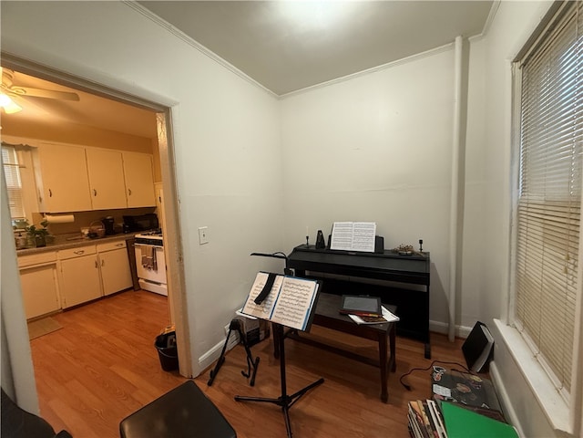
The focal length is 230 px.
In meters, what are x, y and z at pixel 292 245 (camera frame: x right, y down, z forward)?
(0.02, 0.35, 3.00)

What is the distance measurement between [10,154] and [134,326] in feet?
9.04

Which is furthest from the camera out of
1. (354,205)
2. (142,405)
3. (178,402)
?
(354,205)

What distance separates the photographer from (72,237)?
356 centimetres

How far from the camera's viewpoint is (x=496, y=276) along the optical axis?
1.63 meters

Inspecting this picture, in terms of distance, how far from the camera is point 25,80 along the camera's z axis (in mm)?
2193

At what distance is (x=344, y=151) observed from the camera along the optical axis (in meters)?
2.55

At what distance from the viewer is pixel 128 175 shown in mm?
3924

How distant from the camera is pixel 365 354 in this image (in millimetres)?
2004

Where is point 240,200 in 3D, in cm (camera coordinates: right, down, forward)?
(-50, -18, 230)

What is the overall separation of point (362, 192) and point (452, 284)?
3.91 ft

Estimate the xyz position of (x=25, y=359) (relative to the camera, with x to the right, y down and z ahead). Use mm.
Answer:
(-1215, 638, 1063)

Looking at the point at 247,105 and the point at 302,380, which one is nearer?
the point at 302,380

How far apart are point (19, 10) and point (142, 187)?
11.3 ft

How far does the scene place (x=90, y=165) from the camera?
3.49 metres

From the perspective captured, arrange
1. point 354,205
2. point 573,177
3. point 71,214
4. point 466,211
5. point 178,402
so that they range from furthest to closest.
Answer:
point 71,214 → point 354,205 → point 466,211 → point 178,402 → point 573,177

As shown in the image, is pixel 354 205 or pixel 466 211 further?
pixel 354 205

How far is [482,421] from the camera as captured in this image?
3.84 feet

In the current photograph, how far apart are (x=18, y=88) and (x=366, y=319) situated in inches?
131

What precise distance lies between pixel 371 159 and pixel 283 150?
1.08m

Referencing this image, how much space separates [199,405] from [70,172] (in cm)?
381

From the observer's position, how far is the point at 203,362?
1.92m

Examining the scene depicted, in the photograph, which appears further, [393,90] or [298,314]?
[393,90]
